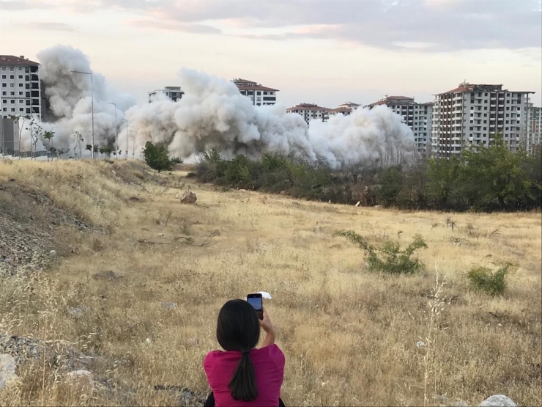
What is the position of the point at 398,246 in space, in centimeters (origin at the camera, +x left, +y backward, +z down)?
(-291, -1203, 99)

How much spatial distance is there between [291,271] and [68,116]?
225 ft

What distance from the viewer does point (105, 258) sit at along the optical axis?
36.5ft

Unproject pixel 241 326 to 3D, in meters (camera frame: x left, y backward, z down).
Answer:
(0.14, -2.55, 0.60)

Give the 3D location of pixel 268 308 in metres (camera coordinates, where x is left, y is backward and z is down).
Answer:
(0.04, -7.94, 1.58)

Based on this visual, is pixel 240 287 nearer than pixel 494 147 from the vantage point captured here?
Yes

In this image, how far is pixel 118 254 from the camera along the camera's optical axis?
38.5ft

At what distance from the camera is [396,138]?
79.7 metres

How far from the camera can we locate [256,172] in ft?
137

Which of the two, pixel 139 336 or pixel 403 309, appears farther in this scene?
pixel 403 309

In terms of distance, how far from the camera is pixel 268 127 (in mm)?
67500

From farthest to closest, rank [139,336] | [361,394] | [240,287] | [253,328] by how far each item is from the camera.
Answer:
1. [240,287]
2. [139,336]
3. [361,394]
4. [253,328]

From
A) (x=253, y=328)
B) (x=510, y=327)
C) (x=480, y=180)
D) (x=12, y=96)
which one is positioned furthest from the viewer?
(x=12, y=96)

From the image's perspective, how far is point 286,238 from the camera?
51.5ft

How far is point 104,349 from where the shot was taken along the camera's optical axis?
5512 millimetres

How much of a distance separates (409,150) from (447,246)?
192 feet

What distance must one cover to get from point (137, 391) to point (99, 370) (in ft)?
2.26

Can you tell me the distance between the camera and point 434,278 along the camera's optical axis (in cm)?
1060

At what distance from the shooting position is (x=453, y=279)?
10.7m

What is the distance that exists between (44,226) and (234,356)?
38.3 ft

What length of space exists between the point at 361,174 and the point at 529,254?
2098 cm

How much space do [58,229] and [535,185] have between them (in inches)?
987

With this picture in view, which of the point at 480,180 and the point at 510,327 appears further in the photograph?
the point at 480,180
